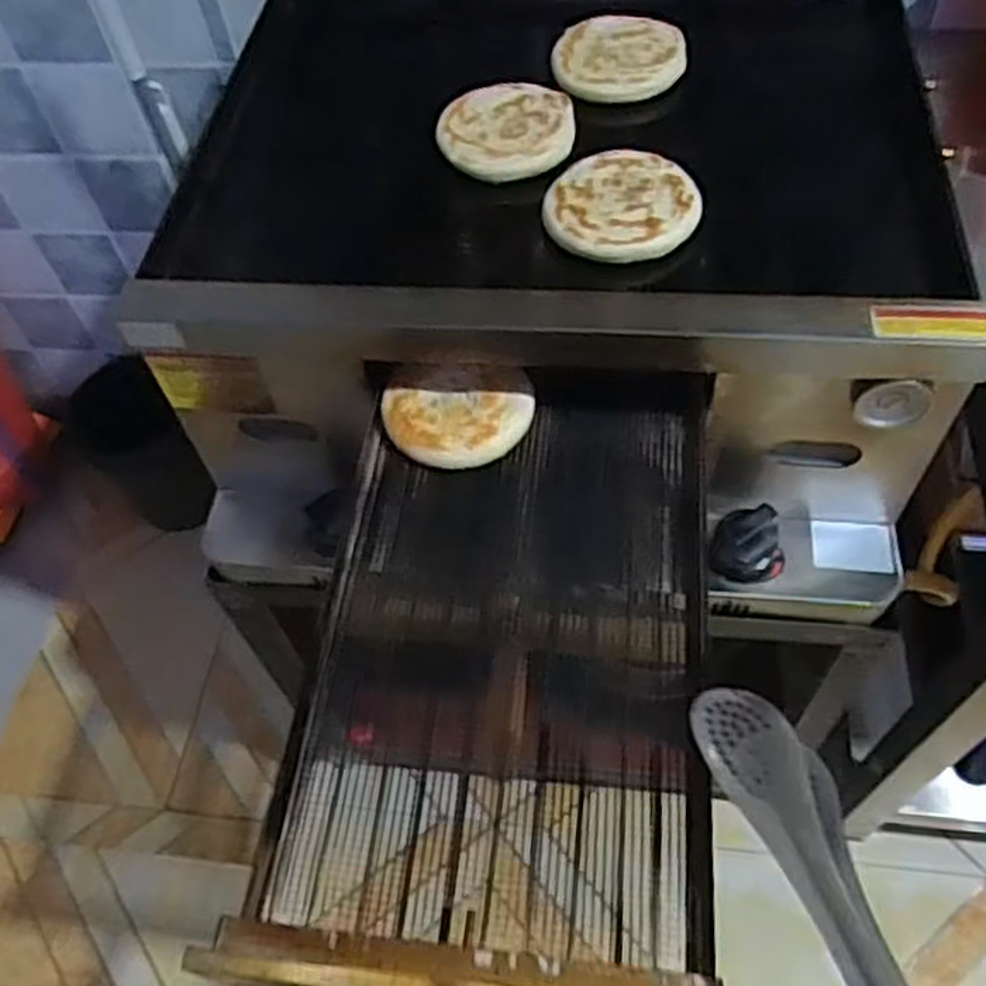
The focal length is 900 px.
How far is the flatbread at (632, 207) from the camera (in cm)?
74.9
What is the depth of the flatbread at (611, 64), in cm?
87.5
